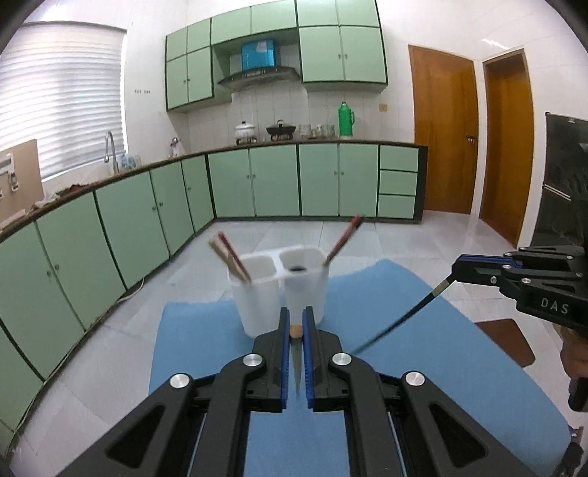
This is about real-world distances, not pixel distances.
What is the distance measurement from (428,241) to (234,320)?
181.5cm

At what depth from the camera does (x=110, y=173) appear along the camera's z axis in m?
1.456

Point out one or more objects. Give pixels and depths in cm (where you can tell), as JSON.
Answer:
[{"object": "white two-compartment utensil holder", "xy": [280, 287], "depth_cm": 34.0}, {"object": "black chopstick", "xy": [403, 322]}, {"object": "blue mat", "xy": [430, 337], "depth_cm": 32.9}]

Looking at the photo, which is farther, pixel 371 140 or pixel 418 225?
pixel 418 225

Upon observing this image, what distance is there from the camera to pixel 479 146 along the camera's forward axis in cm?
197.6

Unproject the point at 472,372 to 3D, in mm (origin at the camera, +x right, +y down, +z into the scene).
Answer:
(279, 202, 241)

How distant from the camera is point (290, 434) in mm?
211

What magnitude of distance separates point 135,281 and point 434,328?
162.8 centimetres

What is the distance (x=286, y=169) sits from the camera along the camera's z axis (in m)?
2.095

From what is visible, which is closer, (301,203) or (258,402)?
(258,402)

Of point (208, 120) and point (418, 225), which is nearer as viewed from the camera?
point (418, 225)

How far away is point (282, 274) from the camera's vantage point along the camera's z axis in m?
0.320

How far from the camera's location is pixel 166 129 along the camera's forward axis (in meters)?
2.151

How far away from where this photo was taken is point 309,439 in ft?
0.668

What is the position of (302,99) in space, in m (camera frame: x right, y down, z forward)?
(0.085, -1.511, 2.235)

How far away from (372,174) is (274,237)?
1019 millimetres

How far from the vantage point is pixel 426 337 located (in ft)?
1.090

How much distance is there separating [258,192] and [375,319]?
2.008 metres
